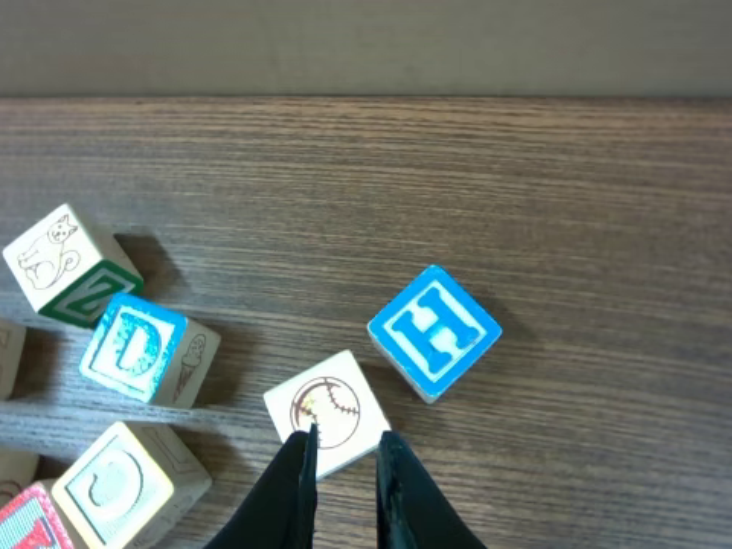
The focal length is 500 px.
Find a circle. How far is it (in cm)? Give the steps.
Position in the image: (325, 404)
Edge pixels: (298, 389), (354, 432)
Size in the image = √((354 − 298)² + (432 − 389)²) = 71 px
True size ≈ 2.1 cm
Depth = focal length × true size / size in the image = 500 × 2.1 / 71 = 14.8 cm
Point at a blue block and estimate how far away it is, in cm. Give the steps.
Position in the image: (433, 330)
Edge pixels: (397, 297), (468, 368)
Size in the image = √((468 − 397)² + (368 − 297)²) = 100 px
True size ≈ 3.0 cm
Depth = focal length × true size / size in the image = 500 × 3.0 / 100 = 15.0 cm
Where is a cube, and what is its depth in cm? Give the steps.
Position in the image: (70, 266)
Edge pixels: (29, 300), (112, 238)
Size in the image = √((112 − 29)² + (300 − 238)²) = 104 px
True size ≈ 3.6 cm
Depth = focal length × true size / size in the image = 500 × 3.6 / 104 = 17.3 cm
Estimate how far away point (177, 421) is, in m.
0.179
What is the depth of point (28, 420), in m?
0.187
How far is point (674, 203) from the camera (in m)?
0.182
